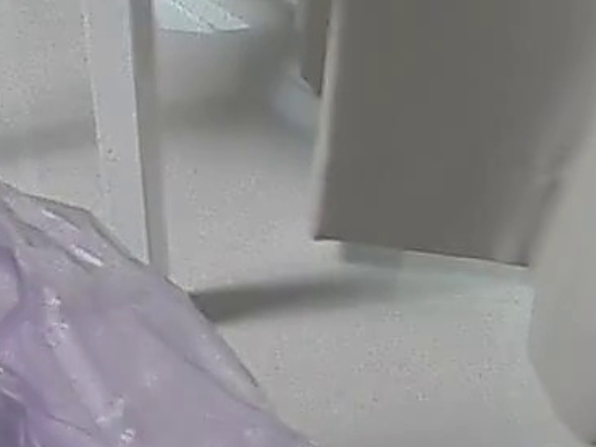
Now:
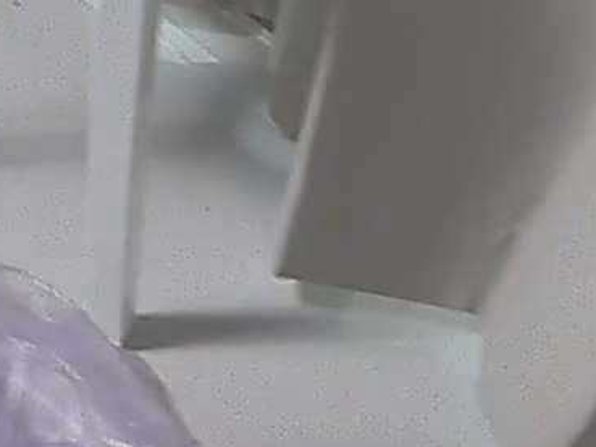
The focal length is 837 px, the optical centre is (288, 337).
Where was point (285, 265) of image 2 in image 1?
[322, 226]
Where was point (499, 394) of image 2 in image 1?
[551, 349]
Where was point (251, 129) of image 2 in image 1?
[284, 93]
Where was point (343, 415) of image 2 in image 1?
[391, 380]
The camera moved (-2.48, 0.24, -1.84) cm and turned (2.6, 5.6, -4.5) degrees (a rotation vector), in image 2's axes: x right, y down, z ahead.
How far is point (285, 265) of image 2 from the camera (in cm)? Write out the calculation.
Match in image 1: (322, 226)
Lens distortion: small
Corrected for the turn = (322, 226) rotated by (-2.6, -5.6, 4.5) degrees = (247, 264)
Parallax in x = 247 - 285 = -38 px
Pixels from centre = 247 - 288 = -41 px
Depth = (focal length × move right - pixels from centre × move ahead) / parallax = (837 × (-2.48) - (-41) × (-1.84)) / (-38) = (-2075.76 - 75.44) / (-38) = -2151.2 / (-38) = 56.6 cm
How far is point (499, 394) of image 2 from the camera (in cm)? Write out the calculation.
Match in image 1: (551, 349)
Lens distortion: too large to triangulate
Estimated depth ≈ 50.7 cm
